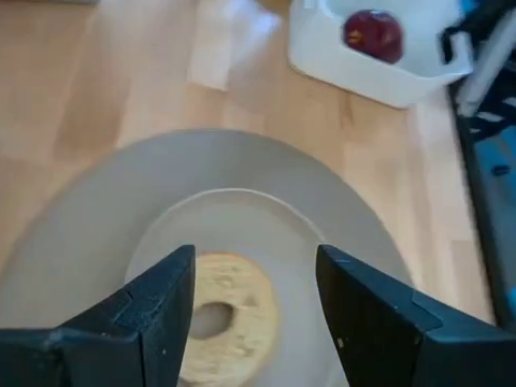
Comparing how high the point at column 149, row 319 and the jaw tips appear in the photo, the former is lower.
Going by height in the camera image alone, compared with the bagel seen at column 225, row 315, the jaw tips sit higher.
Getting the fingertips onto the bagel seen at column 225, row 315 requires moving 0in to the left, 5in down and 5in forward.
